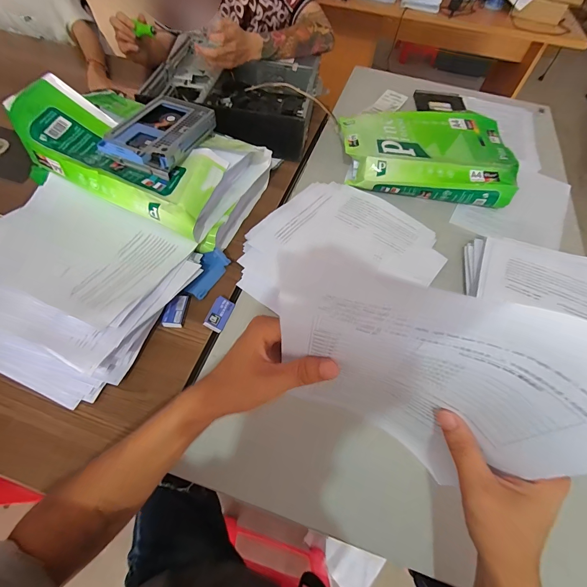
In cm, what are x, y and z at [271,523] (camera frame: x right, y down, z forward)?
(-6.7, 71.7, 99.5)

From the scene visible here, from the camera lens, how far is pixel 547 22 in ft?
4.96

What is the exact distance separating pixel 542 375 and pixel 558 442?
0.05 m

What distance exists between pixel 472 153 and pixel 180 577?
3.071ft

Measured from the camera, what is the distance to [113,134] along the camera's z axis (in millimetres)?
503

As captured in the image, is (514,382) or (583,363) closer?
(583,363)

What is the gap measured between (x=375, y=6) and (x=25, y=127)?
1.71 metres

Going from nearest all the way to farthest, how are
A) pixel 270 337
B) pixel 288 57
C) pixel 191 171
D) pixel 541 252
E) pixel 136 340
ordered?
pixel 270 337
pixel 136 340
pixel 191 171
pixel 541 252
pixel 288 57

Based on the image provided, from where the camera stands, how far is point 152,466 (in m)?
0.29

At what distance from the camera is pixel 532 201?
2.379 ft

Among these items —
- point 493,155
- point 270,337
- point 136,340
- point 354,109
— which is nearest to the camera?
point 270,337

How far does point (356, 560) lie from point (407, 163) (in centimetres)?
112.0

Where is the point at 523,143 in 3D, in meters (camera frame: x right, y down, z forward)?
(0.628, -0.410, 0.874)

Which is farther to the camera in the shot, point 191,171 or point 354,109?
point 354,109

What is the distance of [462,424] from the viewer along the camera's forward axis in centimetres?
25.5

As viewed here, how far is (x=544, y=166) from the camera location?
819 mm

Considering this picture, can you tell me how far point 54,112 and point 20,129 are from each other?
59 mm

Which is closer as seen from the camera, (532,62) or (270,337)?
(270,337)

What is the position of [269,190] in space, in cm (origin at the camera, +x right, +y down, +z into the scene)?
(-5.1, -22.3, 69.1)

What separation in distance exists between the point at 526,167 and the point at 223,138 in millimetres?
753

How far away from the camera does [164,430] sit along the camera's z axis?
0.28 metres

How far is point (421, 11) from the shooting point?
58.92 inches

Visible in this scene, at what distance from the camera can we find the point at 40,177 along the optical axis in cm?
58.7
